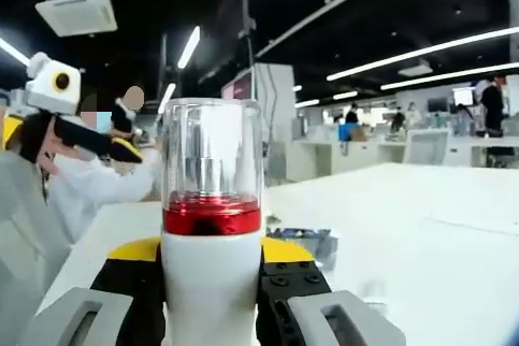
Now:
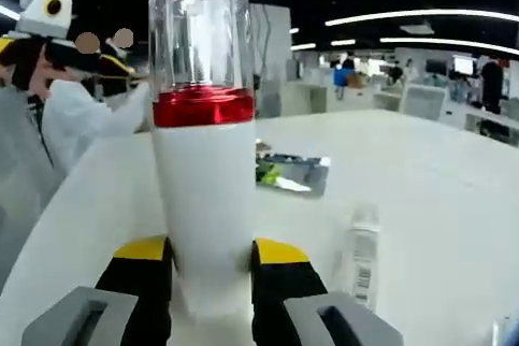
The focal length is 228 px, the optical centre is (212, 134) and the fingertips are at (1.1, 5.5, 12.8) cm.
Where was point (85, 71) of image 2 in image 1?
[95, 153]
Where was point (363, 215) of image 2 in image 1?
[372, 289]
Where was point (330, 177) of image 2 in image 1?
[340, 250]
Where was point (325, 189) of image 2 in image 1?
[335, 263]
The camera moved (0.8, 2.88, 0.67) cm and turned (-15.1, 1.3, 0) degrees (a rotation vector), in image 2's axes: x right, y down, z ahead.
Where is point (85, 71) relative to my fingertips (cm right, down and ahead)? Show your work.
Same point in image 1: (95, 153)
Lens distortion: too large to triangulate
Estimated depth ≈ 25.6 cm
Right of the camera ≈ -16.7 cm
Down from the camera ≈ -8.3 cm
Offset = (right, down, depth) - fingertips = (-16.7, -8.3, 25.6) - (1.1, 5.5, 12.8) = (-17.8, -13.8, 12.8) cm
Between the fingers? no
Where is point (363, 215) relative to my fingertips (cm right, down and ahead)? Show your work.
Same point in image 1: (372, 289)
Lens distortion: too large to triangulate
Estimated depth ≈ 15.1 cm
Right of the camera ≈ 12.6 cm
Down from the camera ≈ 6.7 cm
Offset = (right, down, depth) - fingertips = (12.6, 6.7, 15.1) - (1.1, 5.5, 12.8) = (11.5, 1.2, 2.3) cm
Between the fingers? no
